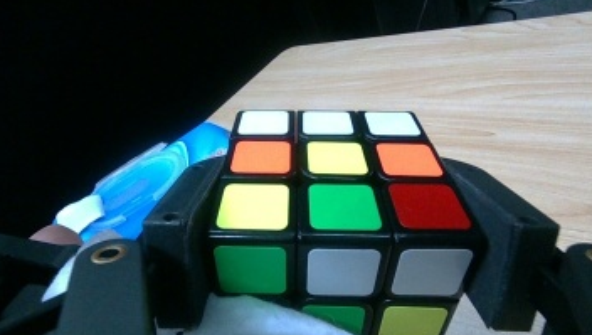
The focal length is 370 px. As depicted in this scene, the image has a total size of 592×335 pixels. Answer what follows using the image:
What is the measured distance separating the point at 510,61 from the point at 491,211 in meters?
0.342

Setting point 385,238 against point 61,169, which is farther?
point 61,169

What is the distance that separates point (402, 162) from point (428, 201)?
1.4 centimetres

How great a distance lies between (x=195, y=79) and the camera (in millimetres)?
1088

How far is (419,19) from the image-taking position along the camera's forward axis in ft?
4.929

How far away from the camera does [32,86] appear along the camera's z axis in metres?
0.769

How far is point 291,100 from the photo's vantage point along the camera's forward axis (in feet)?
1.624

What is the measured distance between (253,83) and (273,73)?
1.50 inches

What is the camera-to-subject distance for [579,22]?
35.0cm

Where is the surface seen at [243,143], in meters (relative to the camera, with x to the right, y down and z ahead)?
(-0.014, -0.006, 0.094)

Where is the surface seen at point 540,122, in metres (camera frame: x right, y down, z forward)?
(0.187, -0.035, 0.279)

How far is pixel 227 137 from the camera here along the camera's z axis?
35.2cm

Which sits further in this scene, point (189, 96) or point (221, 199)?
point (189, 96)

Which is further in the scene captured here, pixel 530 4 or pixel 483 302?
pixel 530 4

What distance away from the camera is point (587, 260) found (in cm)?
6.4

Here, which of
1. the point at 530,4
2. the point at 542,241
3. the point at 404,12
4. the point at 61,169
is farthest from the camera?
the point at 530,4

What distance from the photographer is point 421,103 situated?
363mm

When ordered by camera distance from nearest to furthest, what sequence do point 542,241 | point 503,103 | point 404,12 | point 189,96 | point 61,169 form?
point 542,241
point 503,103
point 61,169
point 189,96
point 404,12

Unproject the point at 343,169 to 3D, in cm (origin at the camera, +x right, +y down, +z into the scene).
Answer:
(1.2, 0.0, 8.9)

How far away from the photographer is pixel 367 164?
9.1 centimetres

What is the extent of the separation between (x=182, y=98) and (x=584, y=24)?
36.64 inches

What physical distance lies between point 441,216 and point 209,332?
0.055 meters

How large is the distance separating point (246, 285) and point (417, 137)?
0.061m
